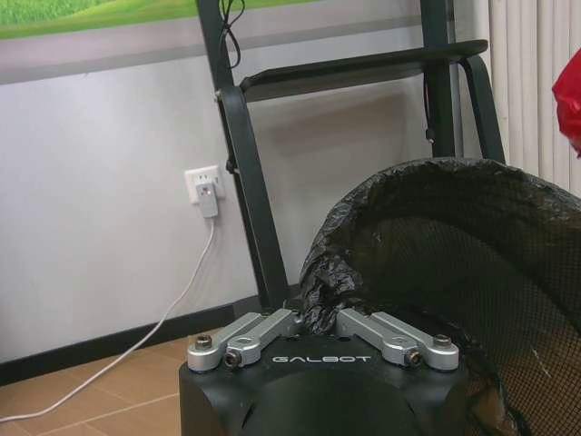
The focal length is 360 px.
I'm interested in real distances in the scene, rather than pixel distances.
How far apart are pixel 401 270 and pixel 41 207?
0.871m

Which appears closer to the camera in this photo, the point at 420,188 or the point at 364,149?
the point at 420,188

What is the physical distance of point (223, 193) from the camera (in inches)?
35.58

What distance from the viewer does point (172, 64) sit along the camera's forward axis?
0.819 m

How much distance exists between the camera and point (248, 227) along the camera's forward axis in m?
0.802

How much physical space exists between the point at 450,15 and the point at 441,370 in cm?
106.6

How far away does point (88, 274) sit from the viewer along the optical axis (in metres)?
0.881

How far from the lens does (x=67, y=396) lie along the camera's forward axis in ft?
2.615

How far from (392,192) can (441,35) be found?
30.61 inches

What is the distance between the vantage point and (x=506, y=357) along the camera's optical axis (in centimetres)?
24.5

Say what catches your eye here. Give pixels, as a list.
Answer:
- bunched black liner bag (363,238)

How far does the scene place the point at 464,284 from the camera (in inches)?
10.19

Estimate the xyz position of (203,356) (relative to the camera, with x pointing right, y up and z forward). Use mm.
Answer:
(-31, -47, 127)

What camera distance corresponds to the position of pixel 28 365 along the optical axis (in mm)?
889

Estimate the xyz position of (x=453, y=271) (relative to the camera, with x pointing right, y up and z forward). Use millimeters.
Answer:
(118, -34, 260)

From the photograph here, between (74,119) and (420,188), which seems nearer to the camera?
(420,188)

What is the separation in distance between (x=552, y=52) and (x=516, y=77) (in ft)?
0.377

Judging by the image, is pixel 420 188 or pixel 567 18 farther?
pixel 567 18
